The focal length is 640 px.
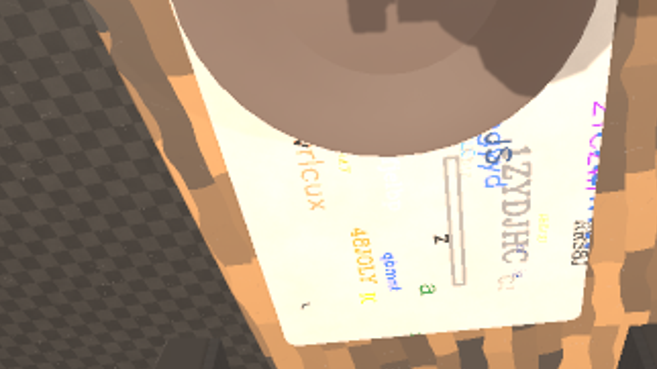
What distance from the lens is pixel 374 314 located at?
561 millimetres

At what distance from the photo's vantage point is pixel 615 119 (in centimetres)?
42.5

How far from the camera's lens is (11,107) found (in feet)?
4.607

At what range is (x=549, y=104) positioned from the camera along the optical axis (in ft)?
1.377

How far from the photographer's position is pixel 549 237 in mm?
495

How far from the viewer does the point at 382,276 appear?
53.0 cm

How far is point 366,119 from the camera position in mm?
418

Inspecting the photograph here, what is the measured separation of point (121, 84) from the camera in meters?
1.355

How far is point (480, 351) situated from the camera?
59.0 centimetres
